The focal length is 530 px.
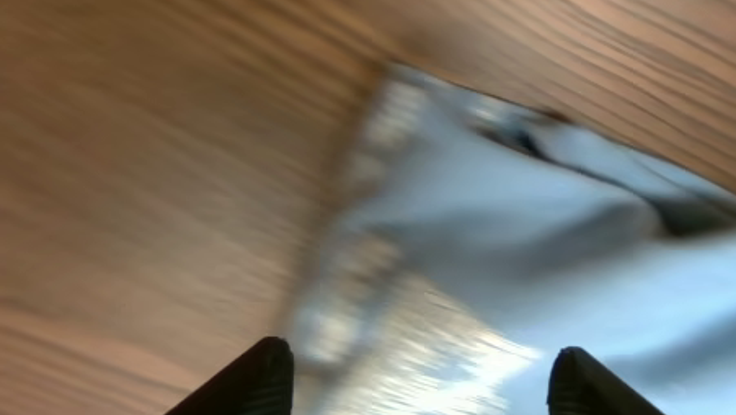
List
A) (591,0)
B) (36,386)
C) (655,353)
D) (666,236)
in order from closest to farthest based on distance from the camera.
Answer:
(591,0)
(666,236)
(655,353)
(36,386)

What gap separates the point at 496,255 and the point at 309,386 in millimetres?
99

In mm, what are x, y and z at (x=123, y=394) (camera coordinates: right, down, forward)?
(-103, 79, 241)

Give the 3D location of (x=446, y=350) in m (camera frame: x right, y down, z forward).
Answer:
(0.033, 0.060, 0.224)

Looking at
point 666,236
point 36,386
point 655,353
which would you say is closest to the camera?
point 666,236

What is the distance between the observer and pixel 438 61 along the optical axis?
6.87 inches

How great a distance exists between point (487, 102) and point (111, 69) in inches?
4.96

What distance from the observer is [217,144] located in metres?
0.19

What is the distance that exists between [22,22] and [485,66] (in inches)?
5.91

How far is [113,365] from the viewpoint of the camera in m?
0.23

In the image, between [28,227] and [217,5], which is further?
[28,227]

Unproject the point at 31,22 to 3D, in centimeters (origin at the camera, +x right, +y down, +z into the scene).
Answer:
(-10.7, -5.9, 17.8)

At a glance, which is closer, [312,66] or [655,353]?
[312,66]

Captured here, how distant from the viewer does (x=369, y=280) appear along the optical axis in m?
0.21

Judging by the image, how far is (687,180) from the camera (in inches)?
7.36

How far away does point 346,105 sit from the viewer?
0.599 feet

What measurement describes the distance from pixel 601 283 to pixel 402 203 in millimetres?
86

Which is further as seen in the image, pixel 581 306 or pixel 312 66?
pixel 581 306

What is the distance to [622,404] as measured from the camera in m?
0.07

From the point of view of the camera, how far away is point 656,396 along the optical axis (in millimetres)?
225

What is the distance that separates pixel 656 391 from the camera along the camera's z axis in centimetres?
22.4

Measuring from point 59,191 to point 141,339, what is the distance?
6.7 centimetres

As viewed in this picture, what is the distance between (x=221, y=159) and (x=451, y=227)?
8.7cm
